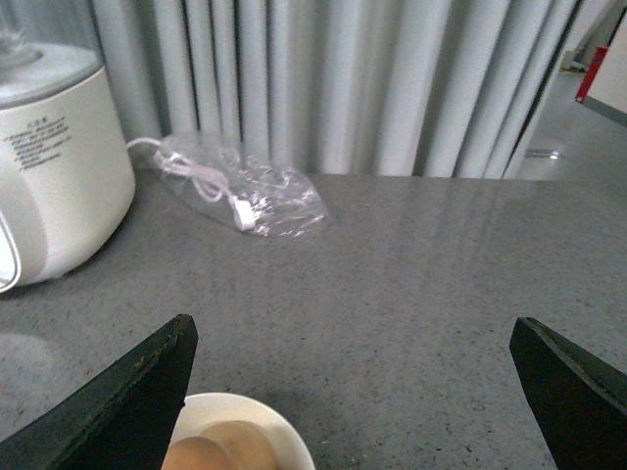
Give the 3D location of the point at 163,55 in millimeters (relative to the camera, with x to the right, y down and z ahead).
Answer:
(-186, -227, 476)

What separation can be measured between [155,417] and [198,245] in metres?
0.368

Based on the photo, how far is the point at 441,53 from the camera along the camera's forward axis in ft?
1.708

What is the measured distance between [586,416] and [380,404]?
23.1 cm

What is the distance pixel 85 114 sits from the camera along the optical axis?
0.332 m

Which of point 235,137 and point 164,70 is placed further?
point 235,137

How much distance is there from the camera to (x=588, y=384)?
7.4 cm

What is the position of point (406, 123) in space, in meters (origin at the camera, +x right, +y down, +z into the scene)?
(0.134, -0.169, 0.568)

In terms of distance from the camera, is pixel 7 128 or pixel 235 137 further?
pixel 235 137

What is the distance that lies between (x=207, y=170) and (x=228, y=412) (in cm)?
35.1

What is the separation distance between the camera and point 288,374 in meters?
0.305

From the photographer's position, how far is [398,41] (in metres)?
0.506

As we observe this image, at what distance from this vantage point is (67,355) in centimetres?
30.4

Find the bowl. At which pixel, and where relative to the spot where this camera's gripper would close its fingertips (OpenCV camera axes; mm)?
(279,435), offset (-28, 89, 121)

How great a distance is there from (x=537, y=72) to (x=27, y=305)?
65.2cm

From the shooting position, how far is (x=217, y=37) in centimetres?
46.4

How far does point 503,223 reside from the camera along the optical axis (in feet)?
1.713

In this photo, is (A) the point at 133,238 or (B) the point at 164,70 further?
(B) the point at 164,70
